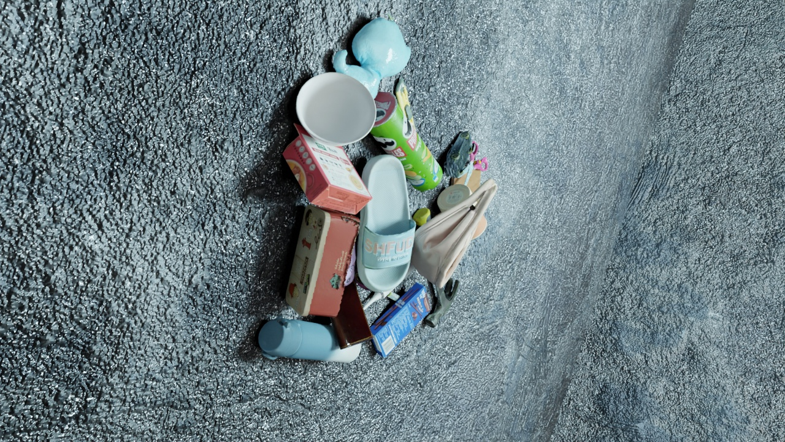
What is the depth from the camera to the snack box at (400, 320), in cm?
121.2
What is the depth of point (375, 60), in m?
0.89
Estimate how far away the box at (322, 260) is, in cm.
90.7
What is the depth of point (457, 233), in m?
1.08
